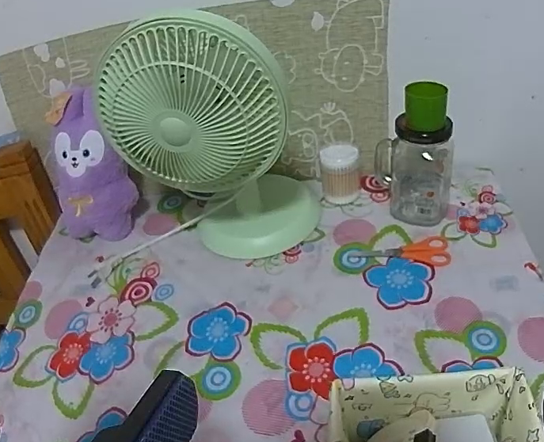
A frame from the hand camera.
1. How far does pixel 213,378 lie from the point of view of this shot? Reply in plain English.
Depth: 493 mm.
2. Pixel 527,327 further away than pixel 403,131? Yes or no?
no
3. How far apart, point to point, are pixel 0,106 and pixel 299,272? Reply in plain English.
Roughly 558 mm.
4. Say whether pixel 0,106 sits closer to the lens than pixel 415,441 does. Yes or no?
no
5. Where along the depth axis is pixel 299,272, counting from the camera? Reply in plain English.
Maybe 596 mm.
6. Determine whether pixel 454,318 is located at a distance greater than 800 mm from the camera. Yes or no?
no
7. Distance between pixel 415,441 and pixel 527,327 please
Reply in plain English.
The distance is about 228 mm.
